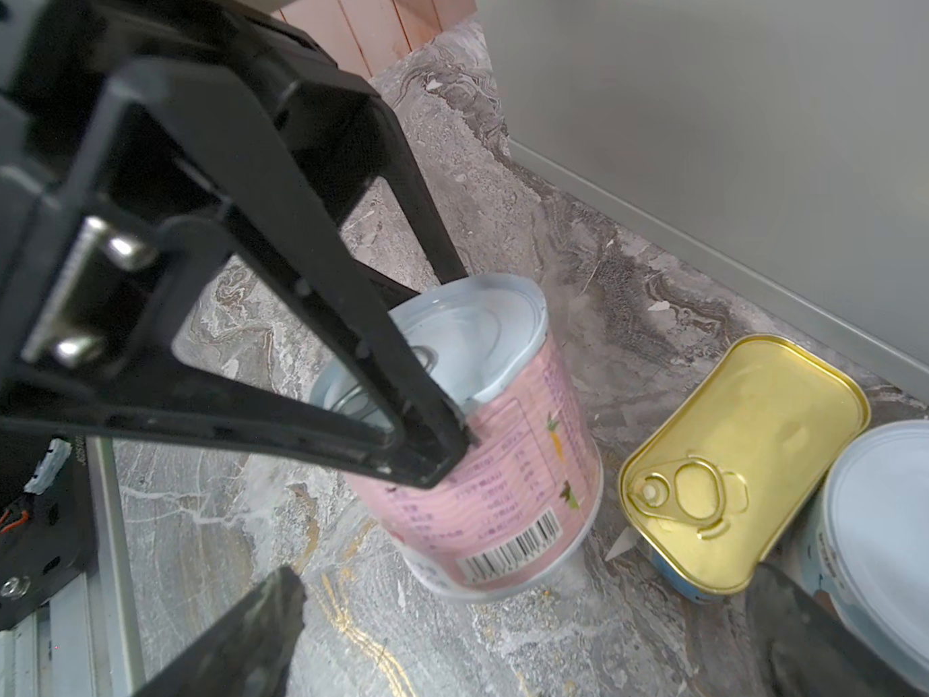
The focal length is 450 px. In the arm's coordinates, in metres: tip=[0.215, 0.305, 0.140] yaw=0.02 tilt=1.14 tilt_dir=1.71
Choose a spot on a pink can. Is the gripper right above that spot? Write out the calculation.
Pink can: pixel (486, 468)
Going straight down, the gripper lands at: (586, 647)
Gap right in the image ≈ -0.007 m
Gap up in the image ≈ 0.023 m
Image right, in the arm's axes = (cos(yaw), sin(yaw)) = (cos(0.02), sin(0.02)) = (1.000, 0.020)
Image up, in the arm's axes = (-sin(yaw), cos(yaw)) = (-0.020, 1.000)
Move = gap right × image right + gap up × image up = -0.007 × (1.000, 0.020) + 0.023 × (-0.020, 1.000) = (-0.007, 0.023) m
Goal = tip + move = (0.215, 0.305) + (-0.007, 0.023) = (0.208, 0.328) m
Length of the move = √((-0.007)² + 0.023²) = 0.024 m
Lined up (within 0.02 m)? 0.024 ≥ 0.02, so no
